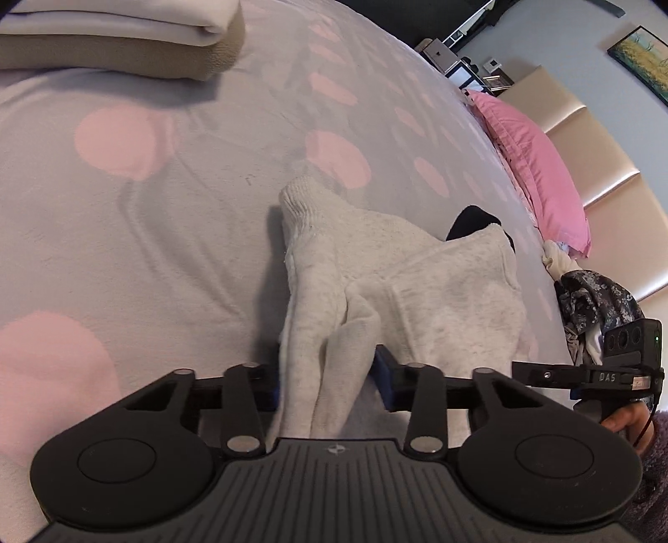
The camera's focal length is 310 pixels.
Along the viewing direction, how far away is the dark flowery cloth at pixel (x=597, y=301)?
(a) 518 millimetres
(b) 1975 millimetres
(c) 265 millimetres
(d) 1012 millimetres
(a) 518 millimetres
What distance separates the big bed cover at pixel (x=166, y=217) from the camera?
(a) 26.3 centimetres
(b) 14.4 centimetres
(b) 14.4 centimetres
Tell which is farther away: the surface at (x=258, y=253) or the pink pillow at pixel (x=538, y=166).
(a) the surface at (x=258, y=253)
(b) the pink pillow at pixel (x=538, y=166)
(b) the pink pillow at pixel (x=538, y=166)
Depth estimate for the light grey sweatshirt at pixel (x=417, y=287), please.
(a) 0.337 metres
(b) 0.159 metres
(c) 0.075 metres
(b) 0.159 metres
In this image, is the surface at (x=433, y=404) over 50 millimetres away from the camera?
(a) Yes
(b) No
(a) Yes
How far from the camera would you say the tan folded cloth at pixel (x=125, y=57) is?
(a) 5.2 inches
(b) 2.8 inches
(a) 5.2 inches
